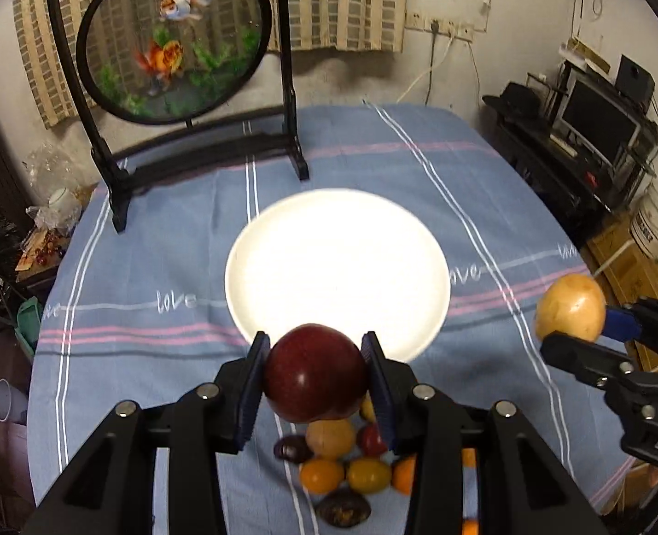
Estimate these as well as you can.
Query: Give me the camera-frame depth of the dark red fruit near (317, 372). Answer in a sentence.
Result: That's 9.2 centimeters.
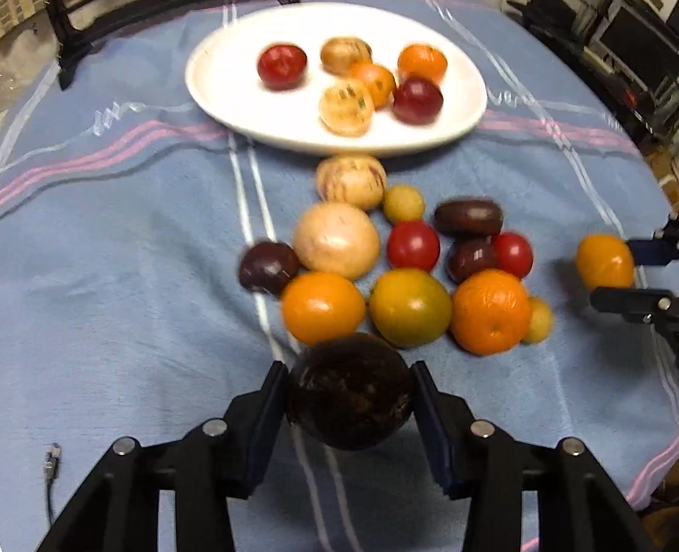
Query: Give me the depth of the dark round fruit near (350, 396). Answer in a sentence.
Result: That's 9.6 centimeters.
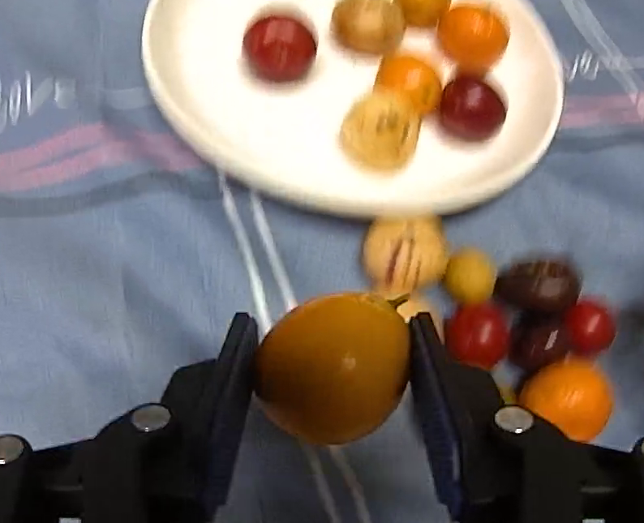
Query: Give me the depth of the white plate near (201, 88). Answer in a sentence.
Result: That's 25.8 centimeters.
